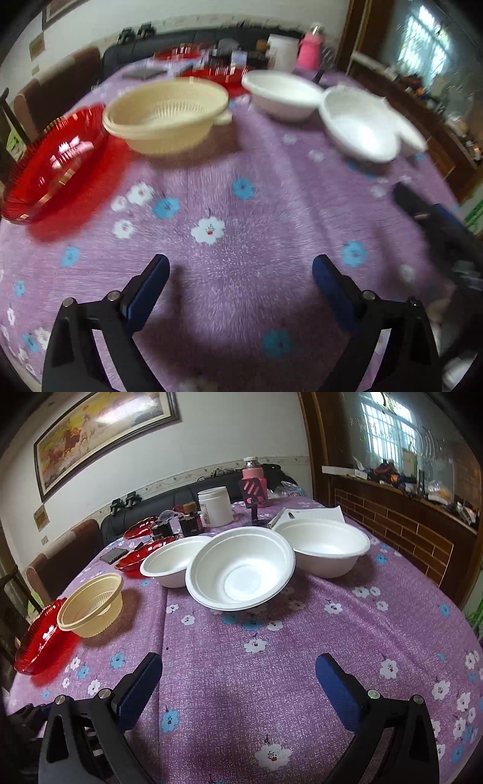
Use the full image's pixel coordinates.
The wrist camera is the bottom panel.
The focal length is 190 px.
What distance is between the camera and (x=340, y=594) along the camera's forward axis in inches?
7.72

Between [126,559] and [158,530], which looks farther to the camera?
[158,530]

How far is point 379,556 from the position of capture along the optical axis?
25.3 centimetres

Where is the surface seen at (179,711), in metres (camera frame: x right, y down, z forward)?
(-0.053, 0.100, 0.137)

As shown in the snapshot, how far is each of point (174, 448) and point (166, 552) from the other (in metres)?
1.64

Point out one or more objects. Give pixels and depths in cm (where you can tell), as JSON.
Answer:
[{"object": "cream plastic bowl", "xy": [90, 604], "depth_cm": 28.2}, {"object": "brick-faced counter", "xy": [408, 524]}, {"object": "phone", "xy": [113, 555], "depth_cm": 51.1}, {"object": "white jar", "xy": [216, 505], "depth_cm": 44.9}, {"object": "pink bottle", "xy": [253, 472], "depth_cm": 49.5}, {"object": "red plate", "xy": [40, 638]}]

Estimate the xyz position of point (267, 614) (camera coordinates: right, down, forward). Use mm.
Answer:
(34, 16, 214)

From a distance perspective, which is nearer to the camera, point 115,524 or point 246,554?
point 246,554

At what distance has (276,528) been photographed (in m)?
0.27

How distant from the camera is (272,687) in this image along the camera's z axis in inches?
5.76

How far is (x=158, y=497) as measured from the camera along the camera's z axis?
1.34m

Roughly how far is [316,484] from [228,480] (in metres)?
0.79

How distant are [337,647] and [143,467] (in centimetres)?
197.1

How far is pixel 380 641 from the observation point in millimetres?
152

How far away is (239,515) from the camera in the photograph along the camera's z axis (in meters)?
0.54

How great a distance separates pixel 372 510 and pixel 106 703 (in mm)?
1179

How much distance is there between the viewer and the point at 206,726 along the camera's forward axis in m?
0.13

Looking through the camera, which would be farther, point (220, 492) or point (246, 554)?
point (220, 492)
